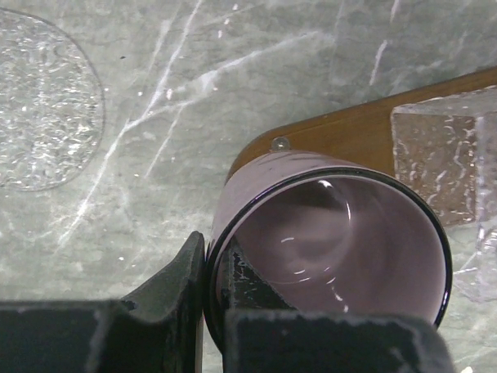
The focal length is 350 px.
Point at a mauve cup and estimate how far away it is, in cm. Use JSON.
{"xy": [338, 232], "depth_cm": 19.1}
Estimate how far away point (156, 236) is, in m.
0.272
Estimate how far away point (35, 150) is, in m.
0.250
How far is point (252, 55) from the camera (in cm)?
23.9
